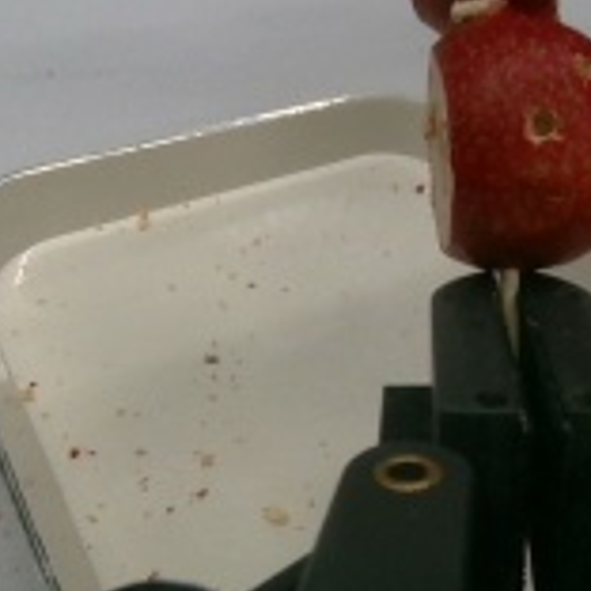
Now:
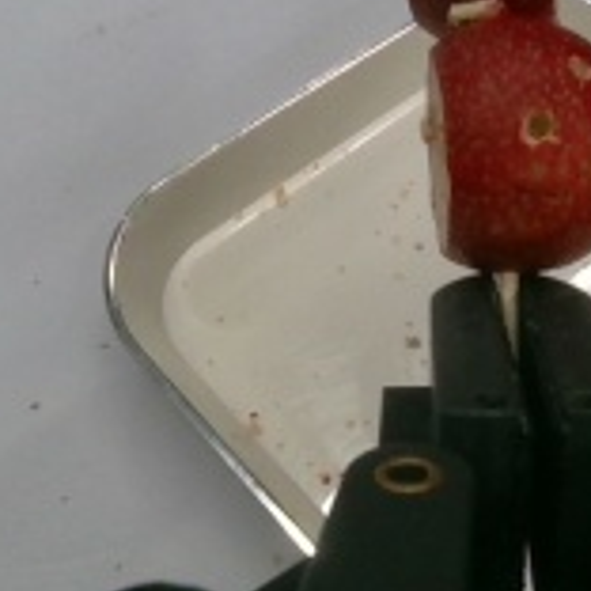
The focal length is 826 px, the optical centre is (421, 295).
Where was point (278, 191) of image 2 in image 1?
[143, 216]
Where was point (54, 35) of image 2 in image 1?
[8, 72]
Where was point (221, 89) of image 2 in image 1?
[133, 136]
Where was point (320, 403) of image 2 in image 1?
[102, 391]
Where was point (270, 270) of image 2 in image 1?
[108, 276]
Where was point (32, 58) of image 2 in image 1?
out of view
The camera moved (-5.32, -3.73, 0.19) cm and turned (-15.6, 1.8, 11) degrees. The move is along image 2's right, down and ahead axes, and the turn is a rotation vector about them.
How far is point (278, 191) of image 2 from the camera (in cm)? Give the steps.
In image 1: (143, 216)
Lens distortion: small
With the camera's turn undone = (143, 216) rotated by (15.6, -1.8, -11) degrees = (64, 39)
Disparity in x = 64 - 278 = -214 px
Pixels from centre = 64 - 421 = -357 px
Depth = (focal length * move right - pixels from centre * move ahead) / disparity = (826 * (-5.32) - (-357) * 0.19) / (-214) = (-4394.32 - (-67.83)) / (-214) = -4326.49 / (-214) = 20.2 cm
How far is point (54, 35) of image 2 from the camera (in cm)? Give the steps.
In image 1: (8, 72)
Lens distortion: small
With the camera's turn undone = (8, 72) rotated by (15.6, -1.8, -11) degrees = (-135, -99)
Disparity in x = -135 - 54 = -189 px
Pixels from centre = -135 - 421 = -556 px
Depth = (focal length * move right - pixels from centre * move ahead) / disparity = (826 * (-5.32) - (-556) * 0.19) / (-189) = (-4394.32 - (-105.64)) / (-189) = -4288.68 / (-189) = 22.7 cm
